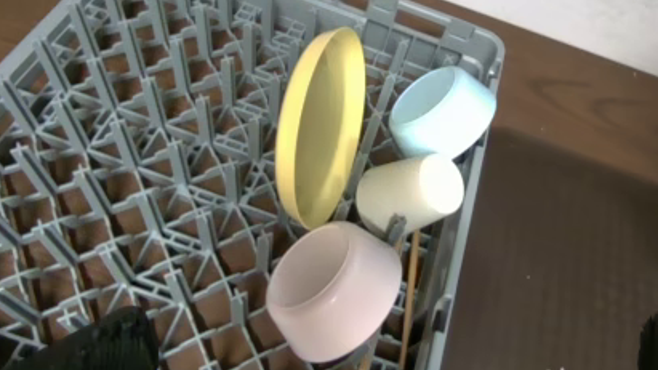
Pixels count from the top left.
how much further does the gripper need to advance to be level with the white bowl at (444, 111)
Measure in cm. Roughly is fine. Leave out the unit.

40

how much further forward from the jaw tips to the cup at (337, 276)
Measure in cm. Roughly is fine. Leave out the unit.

25

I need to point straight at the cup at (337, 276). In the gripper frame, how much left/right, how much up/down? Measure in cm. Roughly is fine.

4 left, 19 down

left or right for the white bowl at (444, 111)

right

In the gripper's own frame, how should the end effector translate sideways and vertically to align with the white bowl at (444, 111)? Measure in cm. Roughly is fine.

5 right, 11 down

